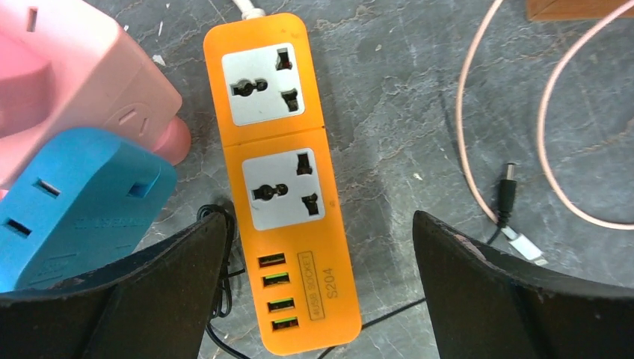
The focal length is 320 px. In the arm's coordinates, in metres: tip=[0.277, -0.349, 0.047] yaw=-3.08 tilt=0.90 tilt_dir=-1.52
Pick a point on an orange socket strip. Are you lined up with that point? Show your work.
Orange socket strip: pixel (296, 253)
Spot straight below the gripper: (317, 220)
Gap right in the picture ≈ -0.010 m
Gap up in the picture ≈ -0.015 m
Picture right, in the arm's axes = (cos(yaw), sin(yaw)) = (cos(-3.08), sin(-3.08)) = (-0.998, -0.062)
Picture up, in the arm's axes = (-sin(yaw), cos(yaw)) = (0.062, -0.998)
Move = gap right × picture right + gap up × picture up = -0.010 × (-0.998, -0.062) + (-0.015) × (0.062, -0.998) = (0.009, 0.016) m
Target = tip + move = (0.277, -0.349) + (0.009, 0.016) = (0.286, -0.333) m
Distance to move = √(0.009² + 0.016²) = 0.018 m
Lined up (within 0.02 m)? 0.018 < 0.02, so yes
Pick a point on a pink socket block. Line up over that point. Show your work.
Pink socket block: pixel (113, 93)
Spot straight below the gripper: (317, 220)
Gap right in the picture ≈ -0.066 m
Gap up in the picture ≈ 0.046 m
Picture right, in the arm's axes = (cos(yaw), sin(yaw)) = (cos(-3.08), sin(-3.08)) = (-0.998, -0.062)
Picture up, in the arm's axes = (-sin(yaw), cos(yaw)) = (0.062, -0.998)
Move = gap right × picture right + gap up × picture up = -0.066 × (-0.998, -0.062) + 0.046 × (0.062, -0.998) = (0.069, -0.042) m
Target = tip + move = (0.277, -0.349) + (0.069, -0.042) = (0.346, -0.391) m
Distance to move = √(0.069² + (-0.042)²) = 0.081 m
Lined up already (within 0.02 m)? 0.081 ≥ 0.02, so no
